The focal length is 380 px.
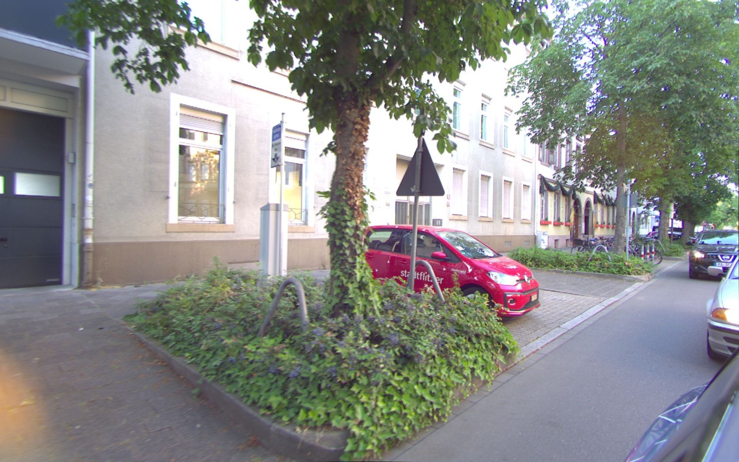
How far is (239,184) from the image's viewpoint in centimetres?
908

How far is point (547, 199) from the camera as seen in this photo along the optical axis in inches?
961

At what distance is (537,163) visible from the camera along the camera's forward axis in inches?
892

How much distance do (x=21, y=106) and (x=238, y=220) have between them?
427 centimetres

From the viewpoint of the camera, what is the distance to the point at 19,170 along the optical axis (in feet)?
22.3

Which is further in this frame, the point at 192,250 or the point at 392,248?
the point at 192,250

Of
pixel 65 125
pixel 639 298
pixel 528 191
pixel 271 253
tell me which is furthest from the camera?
pixel 528 191

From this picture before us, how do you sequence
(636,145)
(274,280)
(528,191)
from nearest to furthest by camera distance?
(274,280) → (636,145) → (528,191)

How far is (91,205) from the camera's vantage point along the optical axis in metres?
6.93

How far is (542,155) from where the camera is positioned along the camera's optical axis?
916 inches

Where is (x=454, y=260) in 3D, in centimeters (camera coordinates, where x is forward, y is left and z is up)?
(618, -145, -52)

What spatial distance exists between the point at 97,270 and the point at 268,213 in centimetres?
339

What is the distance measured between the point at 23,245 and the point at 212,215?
3322mm

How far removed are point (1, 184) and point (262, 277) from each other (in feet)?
16.0

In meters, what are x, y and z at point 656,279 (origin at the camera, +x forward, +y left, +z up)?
(11.66, -8.92, -1.54)

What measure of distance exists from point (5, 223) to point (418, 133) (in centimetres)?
739

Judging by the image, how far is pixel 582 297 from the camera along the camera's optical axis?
8277mm

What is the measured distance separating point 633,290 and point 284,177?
29.1ft

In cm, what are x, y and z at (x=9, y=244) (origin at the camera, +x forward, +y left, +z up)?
(669, 621, -30)

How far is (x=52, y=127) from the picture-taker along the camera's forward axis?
23.3ft

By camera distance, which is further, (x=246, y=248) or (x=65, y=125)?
(x=246, y=248)

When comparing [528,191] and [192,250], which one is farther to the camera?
[528,191]

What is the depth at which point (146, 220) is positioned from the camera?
25.2ft
